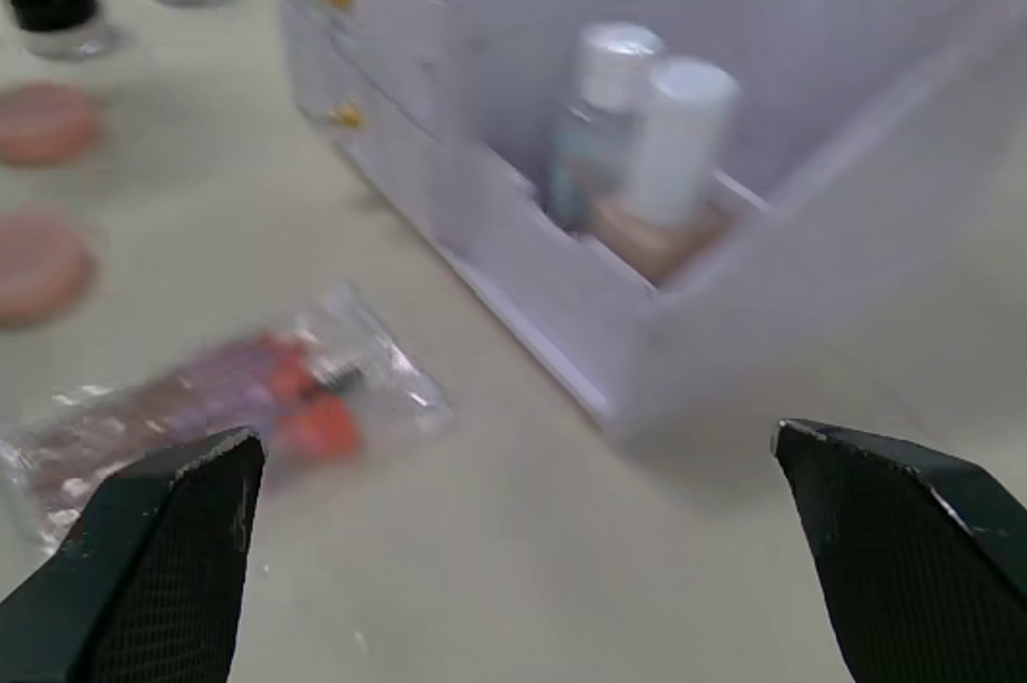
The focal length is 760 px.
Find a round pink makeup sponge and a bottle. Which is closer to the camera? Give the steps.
Round pink makeup sponge: at (22, 265), depth: about 30.7 cm
Bottle: at (661, 220), depth: about 23.4 cm
Compare the depths: 23.4 < 30.7
Closer to the camera: bottle
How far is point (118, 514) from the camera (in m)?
0.069
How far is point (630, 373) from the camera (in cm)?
24.8
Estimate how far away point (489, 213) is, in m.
0.286
